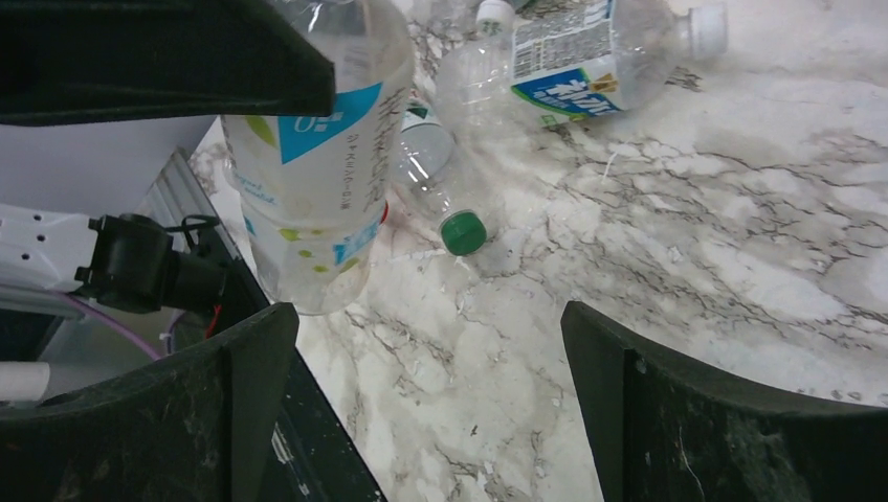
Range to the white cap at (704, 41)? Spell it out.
Twenty-seven centimetres.

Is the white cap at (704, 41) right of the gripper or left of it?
Right.

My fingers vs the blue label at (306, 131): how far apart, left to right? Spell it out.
Three centimetres to the left.

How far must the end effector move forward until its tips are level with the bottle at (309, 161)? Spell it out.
Three centimetres.

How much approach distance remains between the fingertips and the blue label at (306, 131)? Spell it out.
Three centimetres.

